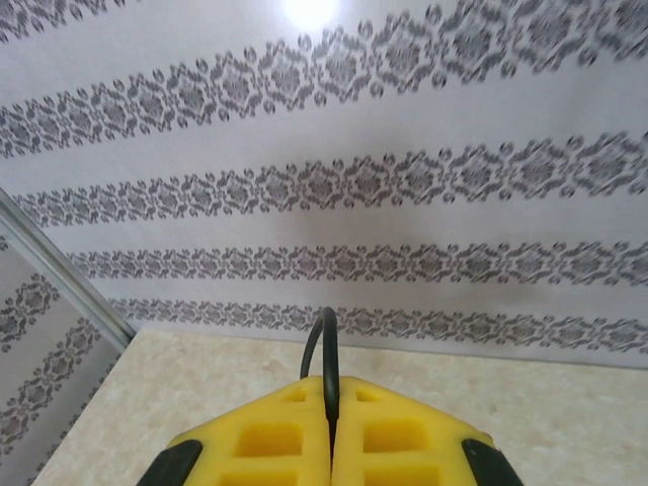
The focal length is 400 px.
**how far is it the point at (399, 420) to the point at (501, 212)
Measure in inches. Tell me briefly.**
That's roughly 16.8 in.

**Estimate the real-world distance between the point at (125, 331) and the point at (559, 449). Measure in inches. Tell me briefly.**
Just about 33.5 in.

**How far is the point at (399, 420) from where the picture was taken, in inches? Tell me briefly.**
2.8 in from the camera.

**So how far away from us is the point at (87, 174) in this picture, in inches? Tell me briefly.**
The point at (87, 174) sits about 23.3 in away.

